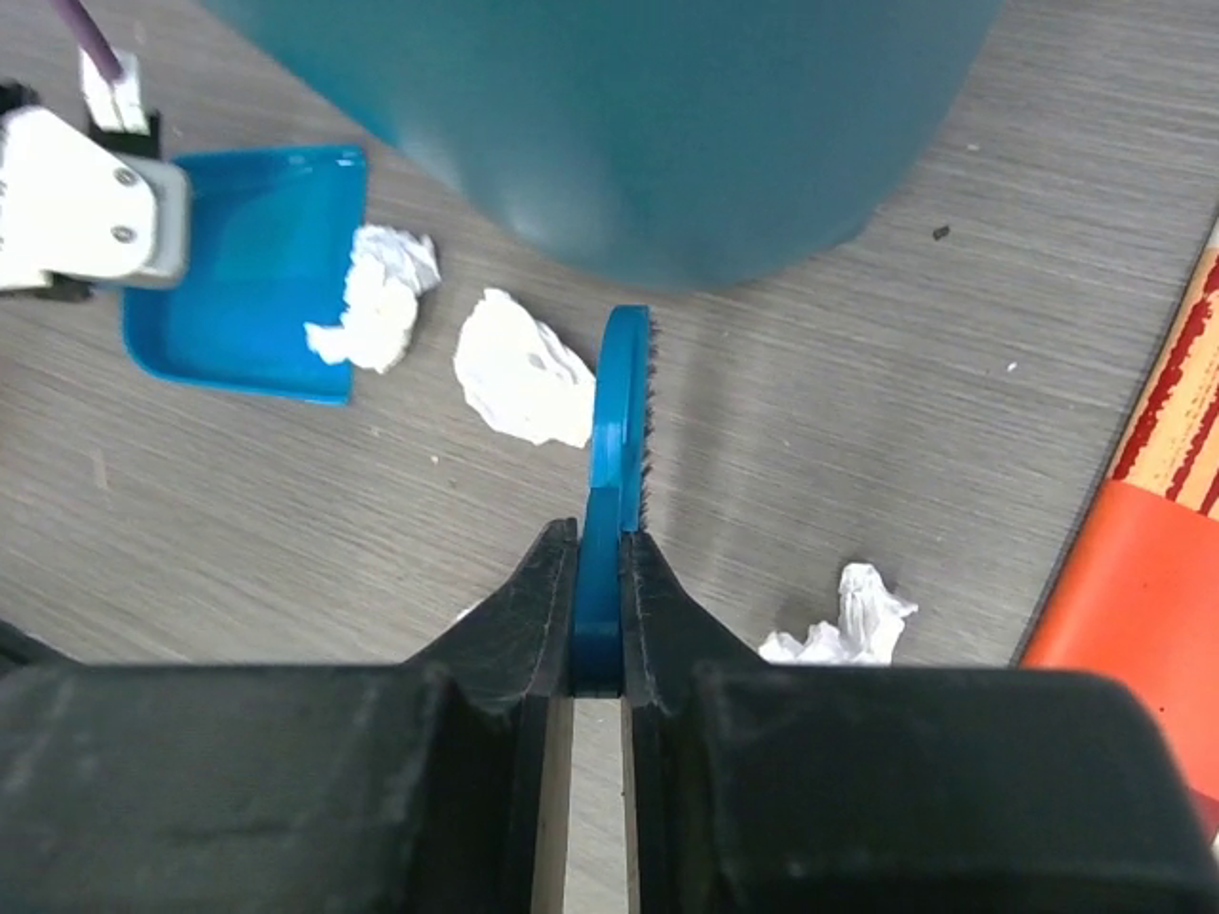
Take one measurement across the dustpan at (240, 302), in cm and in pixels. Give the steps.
Physical size ≈ 12.0 cm
Edge pixels: (234, 389), (251, 152)
Size in the image = √((251 − 234)² + (389 − 152)²) = 238 px
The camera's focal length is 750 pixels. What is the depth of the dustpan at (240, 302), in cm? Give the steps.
Depth = focal length × physical size / size in the image = 750 × 12.0 / 238 = 37.8 cm
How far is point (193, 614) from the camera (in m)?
0.377
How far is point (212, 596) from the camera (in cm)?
37.4
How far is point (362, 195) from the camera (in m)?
0.367
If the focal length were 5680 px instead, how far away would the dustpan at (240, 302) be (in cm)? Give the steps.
Depth = focal length × physical size / size in the image = 5680 × 12.0 / 238 = 286.4 cm
